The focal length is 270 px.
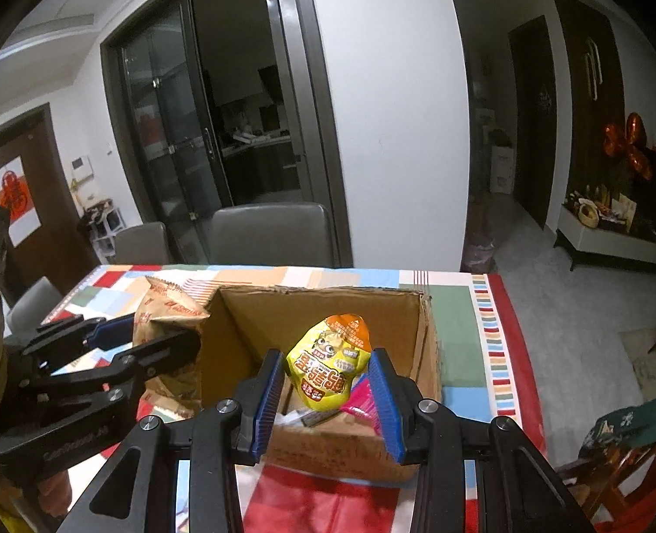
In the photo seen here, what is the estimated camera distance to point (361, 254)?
145.2 cm

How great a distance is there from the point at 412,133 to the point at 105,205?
224.8 centimetres

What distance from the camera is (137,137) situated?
4.633ft

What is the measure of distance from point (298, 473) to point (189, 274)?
0.57m

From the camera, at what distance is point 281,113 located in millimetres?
3260

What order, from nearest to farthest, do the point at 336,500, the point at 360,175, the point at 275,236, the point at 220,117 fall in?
the point at 336,500
the point at 275,236
the point at 360,175
the point at 220,117

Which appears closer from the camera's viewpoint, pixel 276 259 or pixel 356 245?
pixel 276 259

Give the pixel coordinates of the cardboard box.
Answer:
[427, 332]

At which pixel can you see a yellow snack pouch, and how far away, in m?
(328,360), 0.112 m

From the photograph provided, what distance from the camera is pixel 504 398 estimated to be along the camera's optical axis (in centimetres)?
26.1

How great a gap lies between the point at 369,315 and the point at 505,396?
222 millimetres

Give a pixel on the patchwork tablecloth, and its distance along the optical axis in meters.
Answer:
(462, 344), 0.352 meters

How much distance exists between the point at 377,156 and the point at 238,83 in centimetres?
294.8

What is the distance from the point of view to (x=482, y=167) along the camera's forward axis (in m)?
2.72

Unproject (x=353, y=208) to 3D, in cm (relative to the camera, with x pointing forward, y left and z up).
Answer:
(130.9, -12.6, 28.5)

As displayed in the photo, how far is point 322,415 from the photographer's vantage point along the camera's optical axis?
0.928 ft

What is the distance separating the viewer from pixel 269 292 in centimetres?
28.1

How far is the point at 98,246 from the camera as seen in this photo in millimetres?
1687

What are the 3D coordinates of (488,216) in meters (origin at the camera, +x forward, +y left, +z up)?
(2.256, -1.563, 0.505)

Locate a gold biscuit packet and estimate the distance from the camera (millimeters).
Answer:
[167,303], 139 millimeters

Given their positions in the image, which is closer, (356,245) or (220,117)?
(356,245)
